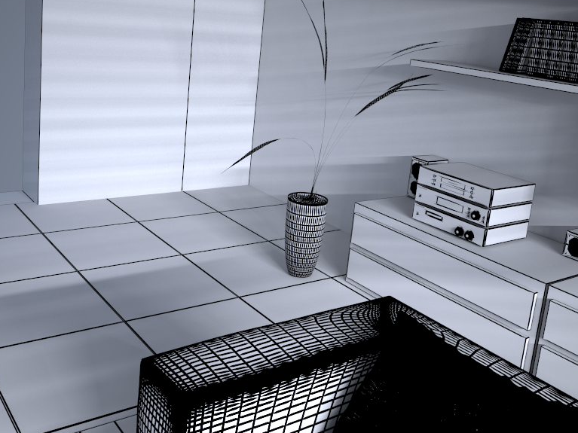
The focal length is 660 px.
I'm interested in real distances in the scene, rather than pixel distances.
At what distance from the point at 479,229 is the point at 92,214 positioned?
8.14 ft

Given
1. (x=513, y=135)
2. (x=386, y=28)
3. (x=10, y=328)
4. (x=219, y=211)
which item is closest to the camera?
(x=10, y=328)

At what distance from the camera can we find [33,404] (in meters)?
2.37

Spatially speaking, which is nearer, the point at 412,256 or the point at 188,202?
the point at 412,256

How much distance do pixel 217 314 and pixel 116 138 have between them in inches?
75.2

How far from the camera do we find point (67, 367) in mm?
2610

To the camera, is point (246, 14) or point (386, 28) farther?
point (246, 14)

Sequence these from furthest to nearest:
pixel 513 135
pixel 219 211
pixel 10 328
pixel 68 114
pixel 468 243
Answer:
pixel 219 211, pixel 68 114, pixel 513 135, pixel 468 243, pixel 10 328

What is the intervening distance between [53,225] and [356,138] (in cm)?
197

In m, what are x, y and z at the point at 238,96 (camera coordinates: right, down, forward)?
(-0.39, -0.92, 5.04)

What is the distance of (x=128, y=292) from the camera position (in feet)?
10.7

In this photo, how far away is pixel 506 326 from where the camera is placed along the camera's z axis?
2.88m

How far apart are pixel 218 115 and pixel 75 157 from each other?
1128 millimetres

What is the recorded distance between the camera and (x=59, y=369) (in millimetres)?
2589

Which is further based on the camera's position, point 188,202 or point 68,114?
point 188,202

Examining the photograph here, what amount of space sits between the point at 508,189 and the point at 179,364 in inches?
75.2

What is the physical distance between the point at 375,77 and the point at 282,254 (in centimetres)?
124

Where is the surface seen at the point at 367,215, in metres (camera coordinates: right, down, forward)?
(0.41, -0.01, 3.49)

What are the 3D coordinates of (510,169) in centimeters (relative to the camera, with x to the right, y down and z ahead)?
(113, -24, 341)

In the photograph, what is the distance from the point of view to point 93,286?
3296 mm

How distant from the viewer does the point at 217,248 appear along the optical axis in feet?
13.0

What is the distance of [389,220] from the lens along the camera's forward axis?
336 cm

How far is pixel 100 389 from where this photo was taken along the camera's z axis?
249 centimetres
